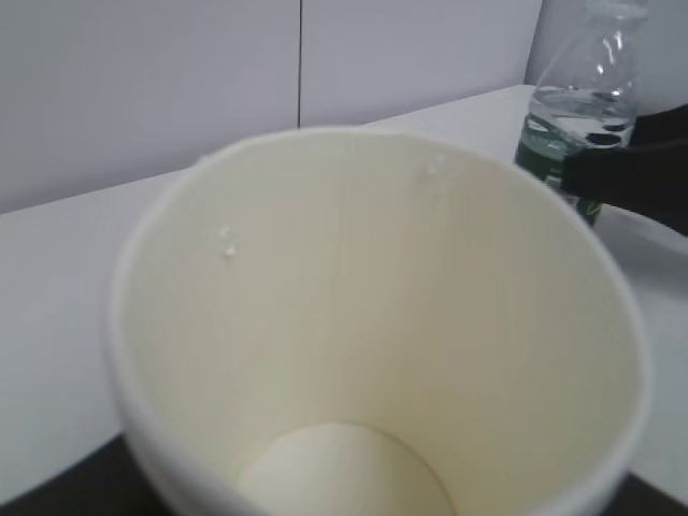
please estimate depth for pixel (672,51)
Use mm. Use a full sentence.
Pixel (672,51) lies at roughly 605 mm from the camera.
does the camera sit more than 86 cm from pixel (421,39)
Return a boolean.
False
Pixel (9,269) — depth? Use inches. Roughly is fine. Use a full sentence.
Along the camera's viewing axis, pixel (9,269) is 11 in out.
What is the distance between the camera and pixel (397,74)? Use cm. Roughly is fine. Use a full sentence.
Relative to the camera, pixel (397,74) sits at a depth of 53 cm.
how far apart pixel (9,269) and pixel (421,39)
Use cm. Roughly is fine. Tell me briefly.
Straight-line distance, pixel (9,269) to pixel (421,39): 41 cm.
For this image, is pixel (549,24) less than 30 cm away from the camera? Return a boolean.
False
